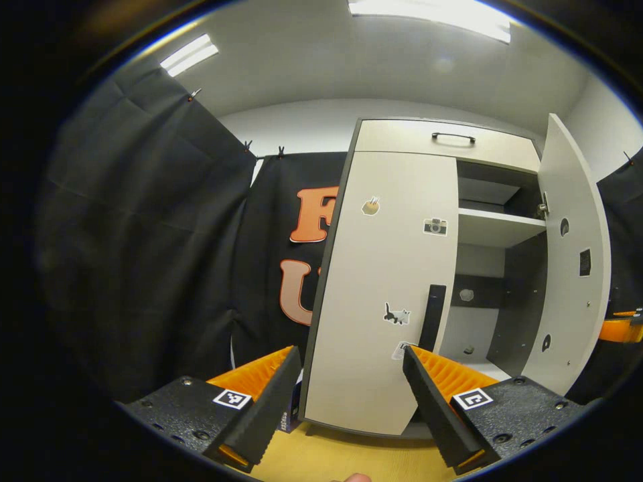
how far apart the shelf at (496, 227) and the beige shoe cabinet at (446, 136)
I need it in metres.
Answer:
0.295 m
Kindly provide the distance between the surface at (276, 327) and the surface at (325, 292). I need it in metres.
Answer:
0.666 m
The surface at (250, 185) to the surface at (485, 325), how far in metres?
Answer:
1.313 m
Which of the surface at (307, 171) and the shelf at (496, 227) is at the greater distance from the camera?
Answer:
The surface at (307, 171)
